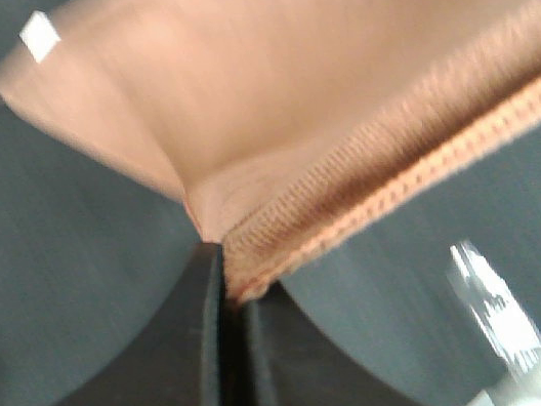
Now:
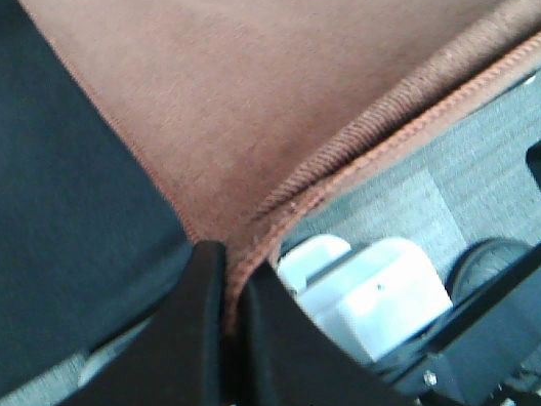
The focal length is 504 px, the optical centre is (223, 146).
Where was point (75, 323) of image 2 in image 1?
out of view
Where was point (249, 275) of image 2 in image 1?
on the gripper
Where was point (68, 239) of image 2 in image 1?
out of view
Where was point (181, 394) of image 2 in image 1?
on the gripper
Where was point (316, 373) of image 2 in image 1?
on the gripper
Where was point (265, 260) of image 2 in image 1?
on the gripper
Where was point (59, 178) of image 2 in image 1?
out of view
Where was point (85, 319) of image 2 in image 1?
out of view
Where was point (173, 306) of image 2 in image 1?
on the gripper
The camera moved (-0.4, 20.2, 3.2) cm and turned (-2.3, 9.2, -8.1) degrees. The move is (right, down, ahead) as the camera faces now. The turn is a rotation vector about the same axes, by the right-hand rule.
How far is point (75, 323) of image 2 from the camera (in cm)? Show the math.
Same point in image 1: out of view, so can't triangulate
Depth by eye ≈ 34.1 cm
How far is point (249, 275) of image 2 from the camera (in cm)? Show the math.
Same point in image 1: it moves with the camera, so can't triangulate
Depth by eye ≈ 9.8 cm
